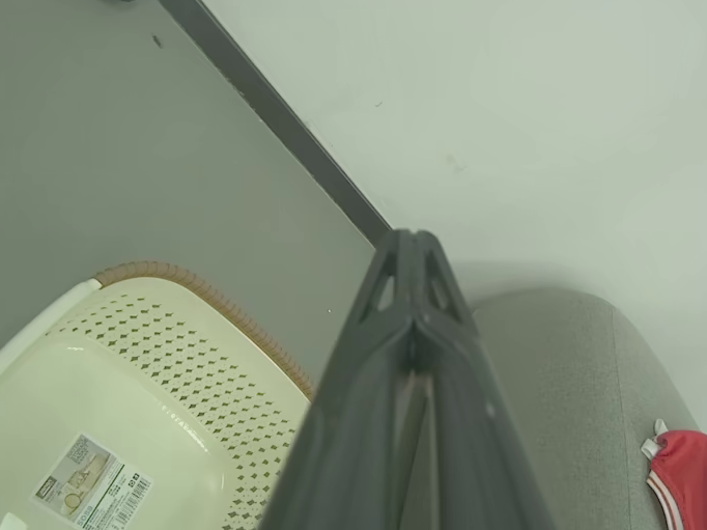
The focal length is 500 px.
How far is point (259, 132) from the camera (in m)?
0.729
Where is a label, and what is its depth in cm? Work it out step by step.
Position in the image: (92, 490)
Endpoints: (56, 464), (133, 516)
Apparent span = sqrt((133 - 56)**2 + (516 - 464)**2) = 93 px
Physical span ~ 8.3 cm
Depth = focal length * physical span / apparent span = 500 * 8.3 / 93 = 44.6 cm
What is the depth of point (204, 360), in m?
0.452
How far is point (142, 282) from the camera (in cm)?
37.1
